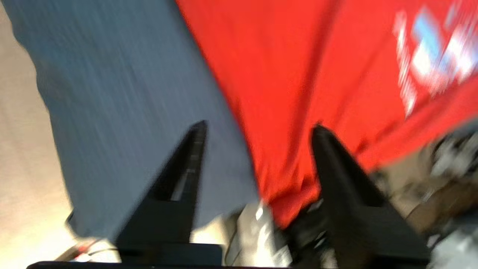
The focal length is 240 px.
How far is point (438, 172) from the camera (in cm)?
110.9
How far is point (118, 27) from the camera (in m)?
0.179
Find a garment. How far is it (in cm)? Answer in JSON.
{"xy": [128, 89], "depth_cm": 18.8}
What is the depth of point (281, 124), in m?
0.230
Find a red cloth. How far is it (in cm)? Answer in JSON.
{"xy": [309, 58], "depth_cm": 23.0}
